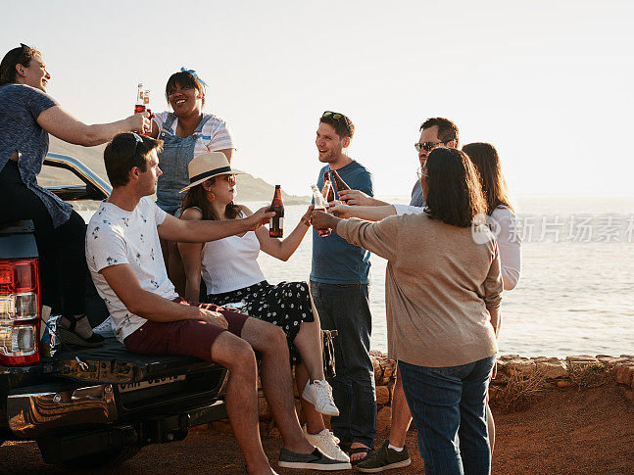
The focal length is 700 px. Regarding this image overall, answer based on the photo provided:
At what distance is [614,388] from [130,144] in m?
4.24

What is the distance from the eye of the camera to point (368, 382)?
15.8 feet

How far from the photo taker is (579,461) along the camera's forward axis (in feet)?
15.0

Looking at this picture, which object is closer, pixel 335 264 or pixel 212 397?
pixel 212 397

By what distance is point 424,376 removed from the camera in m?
2.91

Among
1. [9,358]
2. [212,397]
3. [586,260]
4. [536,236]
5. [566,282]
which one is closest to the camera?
[9,358]

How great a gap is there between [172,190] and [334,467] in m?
1.99

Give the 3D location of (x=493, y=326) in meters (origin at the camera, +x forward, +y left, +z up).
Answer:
(3.32, -0.82, -0.42)

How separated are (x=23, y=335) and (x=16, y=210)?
0.69 metres

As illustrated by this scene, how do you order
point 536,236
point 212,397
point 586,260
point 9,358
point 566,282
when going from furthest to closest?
point 536,236, point 586,260, point 566,282, point 212,397, point 9,358

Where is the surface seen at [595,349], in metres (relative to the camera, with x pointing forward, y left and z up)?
(14.46, -5.63, -2.26)

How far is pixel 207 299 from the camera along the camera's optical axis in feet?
13.8

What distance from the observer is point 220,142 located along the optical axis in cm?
455

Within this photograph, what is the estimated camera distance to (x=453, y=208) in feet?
9.30

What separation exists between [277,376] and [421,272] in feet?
3.66

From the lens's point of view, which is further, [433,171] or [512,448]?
[512,448]

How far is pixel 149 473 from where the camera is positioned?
4409 mm

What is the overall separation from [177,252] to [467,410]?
197cm

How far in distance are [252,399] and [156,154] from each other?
4.42 feet

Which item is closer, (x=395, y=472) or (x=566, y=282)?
(x=395, y=472)

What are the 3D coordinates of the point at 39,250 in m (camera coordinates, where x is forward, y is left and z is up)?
(3.27, 1.30, -0.06)

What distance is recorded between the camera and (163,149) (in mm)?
4560

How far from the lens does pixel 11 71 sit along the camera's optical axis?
362cm
